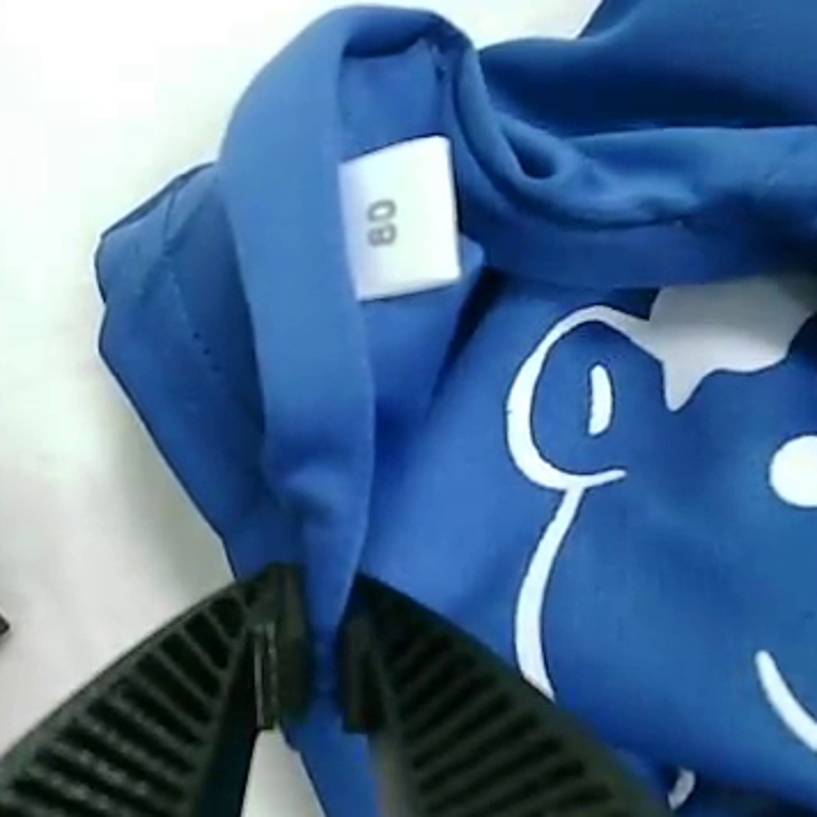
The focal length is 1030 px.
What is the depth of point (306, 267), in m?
0.129
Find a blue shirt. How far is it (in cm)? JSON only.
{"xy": [673, 428], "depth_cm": 15.4}
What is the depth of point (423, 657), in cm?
11.2
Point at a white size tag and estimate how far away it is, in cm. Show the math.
Position in the image: (402, 216)
Edge pixels: (392, 144), (407, 295)
Apparent size = √((407 - 392)² + (295 - 144)²) = 152 px
True size ≈ 2.0 cm
Depth = focal length · true size / apparent size = 1030 · 2.0 / 152 = 13.6 cm
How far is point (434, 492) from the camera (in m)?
0.155
